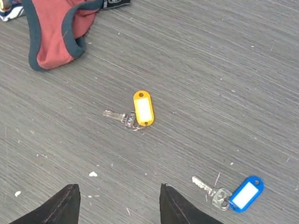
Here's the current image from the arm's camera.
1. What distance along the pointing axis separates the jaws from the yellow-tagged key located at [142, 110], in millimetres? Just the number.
205
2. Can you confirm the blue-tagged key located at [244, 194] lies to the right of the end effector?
yes
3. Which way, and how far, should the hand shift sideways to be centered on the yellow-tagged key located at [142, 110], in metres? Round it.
right by 0.03
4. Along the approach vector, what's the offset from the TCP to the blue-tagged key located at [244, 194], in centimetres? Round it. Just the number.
10
